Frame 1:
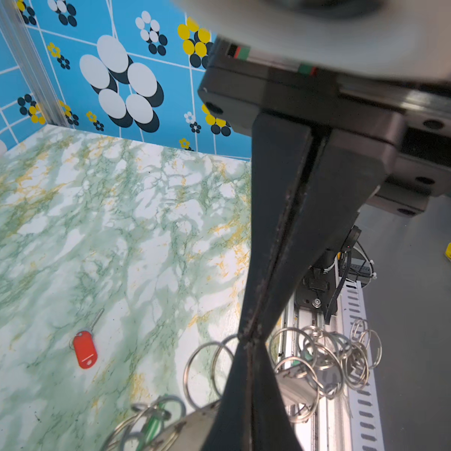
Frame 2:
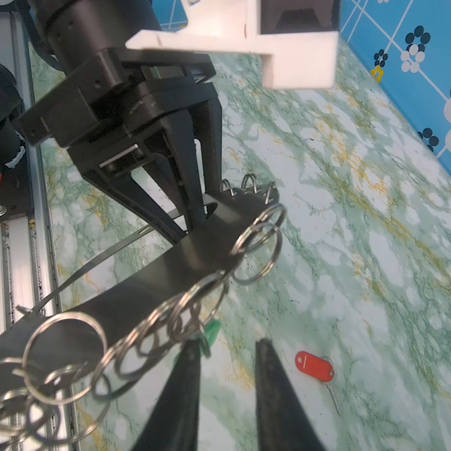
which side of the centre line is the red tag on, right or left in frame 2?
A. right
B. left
A
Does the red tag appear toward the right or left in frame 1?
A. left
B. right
A
